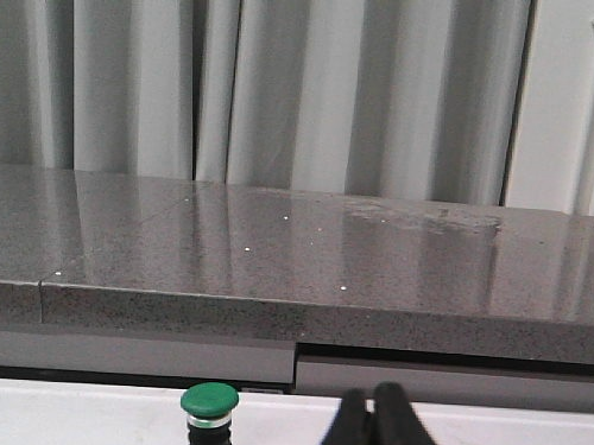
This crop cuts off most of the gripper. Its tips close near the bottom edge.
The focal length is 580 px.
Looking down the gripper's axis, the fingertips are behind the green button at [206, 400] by 24.0 centimetres.
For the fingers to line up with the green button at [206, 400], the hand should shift 11.3 centimetres to the left.
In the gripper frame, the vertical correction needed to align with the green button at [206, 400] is 14.9 centimetres down.
